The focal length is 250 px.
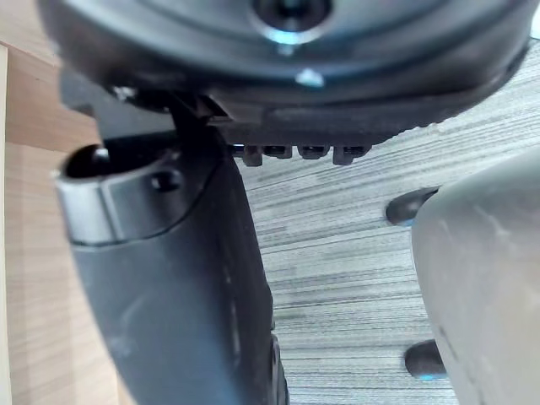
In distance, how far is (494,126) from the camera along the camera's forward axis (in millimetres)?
493

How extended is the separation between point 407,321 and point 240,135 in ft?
1.995

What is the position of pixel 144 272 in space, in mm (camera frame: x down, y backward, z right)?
(14, -55, -28)

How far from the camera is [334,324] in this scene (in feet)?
1.965

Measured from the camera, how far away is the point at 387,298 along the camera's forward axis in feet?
1.823

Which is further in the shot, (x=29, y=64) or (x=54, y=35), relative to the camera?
(x=29, y=64)

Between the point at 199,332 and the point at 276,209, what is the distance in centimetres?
60.9

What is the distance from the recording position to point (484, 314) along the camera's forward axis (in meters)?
0.108

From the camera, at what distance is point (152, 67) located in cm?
4.3

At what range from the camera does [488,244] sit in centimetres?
10.3

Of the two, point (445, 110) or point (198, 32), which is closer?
point (198, 32)

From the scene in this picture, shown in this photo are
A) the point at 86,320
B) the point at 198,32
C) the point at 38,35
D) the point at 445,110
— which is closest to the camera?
the point at 198,32

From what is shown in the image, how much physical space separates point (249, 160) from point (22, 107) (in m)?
0.511

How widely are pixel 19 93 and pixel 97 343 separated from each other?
46.7cm

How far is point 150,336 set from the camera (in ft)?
0.208

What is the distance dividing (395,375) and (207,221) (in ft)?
2.171

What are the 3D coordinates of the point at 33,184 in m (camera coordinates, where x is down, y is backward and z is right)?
(-0.038, -0.429, -0.414)

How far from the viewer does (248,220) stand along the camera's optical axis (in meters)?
0.085

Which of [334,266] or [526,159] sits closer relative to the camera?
[526,159]

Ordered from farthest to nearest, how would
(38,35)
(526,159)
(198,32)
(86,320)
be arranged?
(86,320), (38,35), (526,159), (198,32)

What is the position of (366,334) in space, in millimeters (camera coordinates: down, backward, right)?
(287, -570, 204)

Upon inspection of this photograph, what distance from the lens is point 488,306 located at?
4.08 inches

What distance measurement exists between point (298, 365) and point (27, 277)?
0.577 meters
